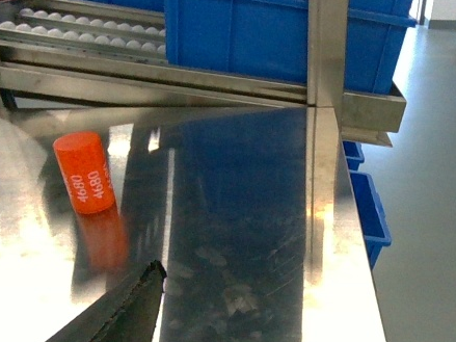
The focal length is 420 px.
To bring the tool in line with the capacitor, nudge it left.
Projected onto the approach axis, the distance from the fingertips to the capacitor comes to 31 centimeters.
